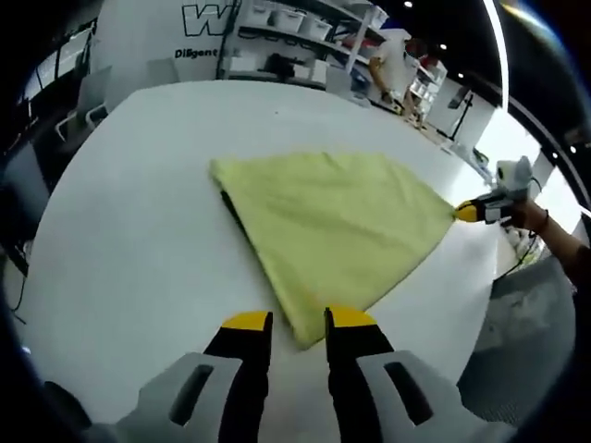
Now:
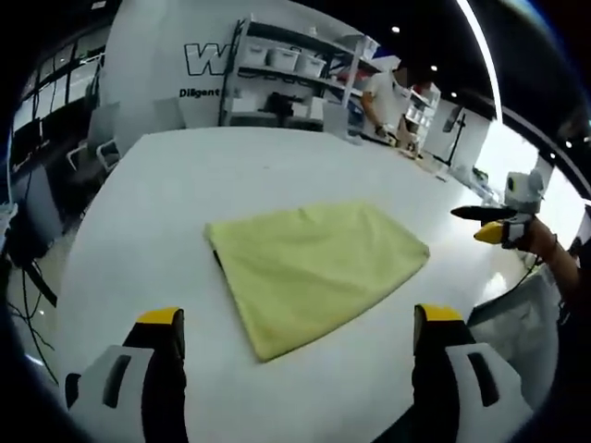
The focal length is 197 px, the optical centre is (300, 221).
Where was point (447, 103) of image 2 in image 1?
[452, 82]
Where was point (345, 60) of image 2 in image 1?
[351, 27]
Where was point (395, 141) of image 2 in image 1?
[400, 110]
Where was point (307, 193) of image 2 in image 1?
[326, 140]
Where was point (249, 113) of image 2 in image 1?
[248, 72]
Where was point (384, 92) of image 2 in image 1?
[393, 59]
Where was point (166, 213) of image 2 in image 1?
[159, 153]
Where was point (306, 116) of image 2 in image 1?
[308, 78]
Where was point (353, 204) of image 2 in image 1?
[375, 157]
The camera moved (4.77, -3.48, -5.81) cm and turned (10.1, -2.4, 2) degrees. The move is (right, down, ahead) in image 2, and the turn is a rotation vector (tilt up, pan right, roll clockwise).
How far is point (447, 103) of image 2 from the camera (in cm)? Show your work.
Same point in image 1: (452, 82)
Lens distortion: too large to triangulate
Depth ≈ 361.0 cm
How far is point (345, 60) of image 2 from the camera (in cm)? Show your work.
Same point in image 1: (351, 27)
Lens distortion: too large to triangulate
Depth ≈ 227.3 cm
